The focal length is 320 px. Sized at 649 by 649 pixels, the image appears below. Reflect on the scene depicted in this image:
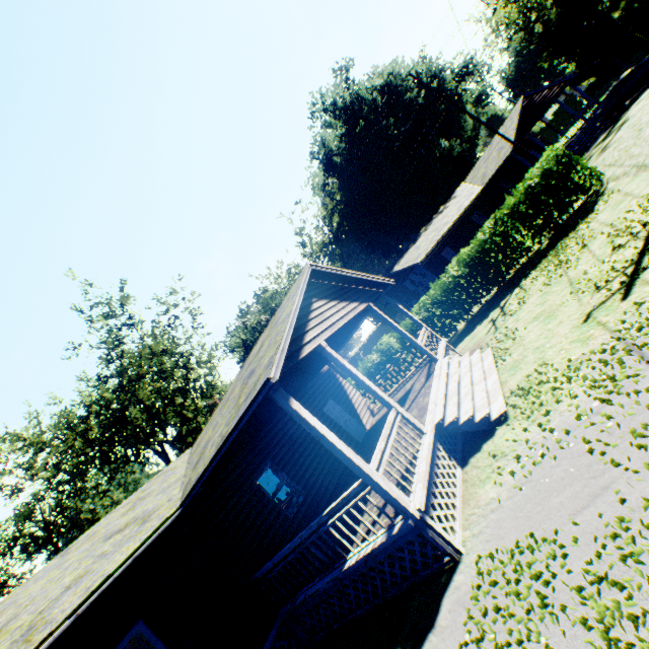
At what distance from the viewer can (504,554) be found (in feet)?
16.0

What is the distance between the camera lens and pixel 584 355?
6.68 m

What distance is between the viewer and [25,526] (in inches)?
1682

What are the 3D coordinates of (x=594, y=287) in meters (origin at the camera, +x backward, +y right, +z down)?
(-8.23, 6.85, -0.94)

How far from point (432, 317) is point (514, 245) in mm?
5364

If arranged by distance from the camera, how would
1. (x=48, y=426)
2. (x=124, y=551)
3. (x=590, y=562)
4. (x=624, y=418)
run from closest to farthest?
(x=590, y=562)
(x=624, y=418)
(x=124, y=551)
(x=48, y=426)

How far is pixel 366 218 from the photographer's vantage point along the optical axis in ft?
155

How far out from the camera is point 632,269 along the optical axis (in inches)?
293

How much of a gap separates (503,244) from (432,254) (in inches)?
521

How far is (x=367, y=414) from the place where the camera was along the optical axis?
16.0 meters

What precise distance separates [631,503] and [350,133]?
166ft

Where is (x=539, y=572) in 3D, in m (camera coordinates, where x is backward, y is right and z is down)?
(-4.17, 2.77, 3.19)

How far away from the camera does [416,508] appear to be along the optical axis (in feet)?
18.8

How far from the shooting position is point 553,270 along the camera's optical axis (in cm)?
1205

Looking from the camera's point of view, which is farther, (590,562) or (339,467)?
(339,467)

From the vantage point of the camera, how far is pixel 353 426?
14.7m

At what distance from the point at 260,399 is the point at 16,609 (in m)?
7.79

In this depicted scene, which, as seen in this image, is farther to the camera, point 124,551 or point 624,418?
point 124,551

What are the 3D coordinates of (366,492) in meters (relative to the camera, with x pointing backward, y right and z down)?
(-5.99, 0.78, 3.10)

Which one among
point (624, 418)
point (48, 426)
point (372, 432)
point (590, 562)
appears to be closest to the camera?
point (590, 562)

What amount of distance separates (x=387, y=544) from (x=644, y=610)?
3.65 m

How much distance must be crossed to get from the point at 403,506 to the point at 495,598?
1.67m

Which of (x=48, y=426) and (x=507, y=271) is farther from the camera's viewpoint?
(x=48, y=426)
